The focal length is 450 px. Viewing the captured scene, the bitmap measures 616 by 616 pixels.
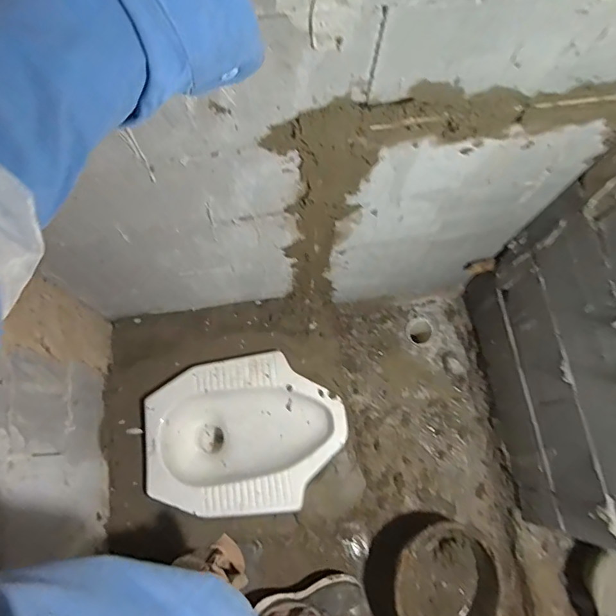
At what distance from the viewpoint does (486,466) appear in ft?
4.45

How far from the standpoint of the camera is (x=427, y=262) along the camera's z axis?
1.20 metres

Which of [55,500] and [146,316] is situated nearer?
[55,500]

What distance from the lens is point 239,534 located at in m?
1.07

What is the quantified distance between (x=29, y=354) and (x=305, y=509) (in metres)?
0.70

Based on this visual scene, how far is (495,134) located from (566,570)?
1.17 m

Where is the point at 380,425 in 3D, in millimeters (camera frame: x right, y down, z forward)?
(224, 364, 1402)

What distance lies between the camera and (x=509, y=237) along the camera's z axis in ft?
3.64

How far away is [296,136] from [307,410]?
743 mm

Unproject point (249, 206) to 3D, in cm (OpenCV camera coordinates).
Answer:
(-10.0, -17.5, 77.6)

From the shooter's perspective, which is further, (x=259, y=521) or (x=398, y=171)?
(x=259, y=521)

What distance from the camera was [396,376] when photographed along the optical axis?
1.44 m

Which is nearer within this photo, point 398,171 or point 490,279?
point 398,171

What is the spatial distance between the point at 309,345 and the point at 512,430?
0.60m

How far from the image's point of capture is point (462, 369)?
4.653 feet

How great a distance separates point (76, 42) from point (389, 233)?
0.81 metres

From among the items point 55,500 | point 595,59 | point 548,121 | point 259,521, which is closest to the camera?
point 595,59

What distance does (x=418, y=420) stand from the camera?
1.40m

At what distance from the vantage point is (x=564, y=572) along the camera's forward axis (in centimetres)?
121.2

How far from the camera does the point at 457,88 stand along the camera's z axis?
0.59 metres

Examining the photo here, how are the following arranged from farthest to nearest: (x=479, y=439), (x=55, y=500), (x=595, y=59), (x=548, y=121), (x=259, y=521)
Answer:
(x=479, y=439) > (x=259, y=521) > (x=55, y=500) > (x=548, y=121) > (x=595, y=59)

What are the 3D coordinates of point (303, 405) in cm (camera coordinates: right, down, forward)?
(-1.3, 25.4, 117.9)

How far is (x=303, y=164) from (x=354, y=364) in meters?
0.88
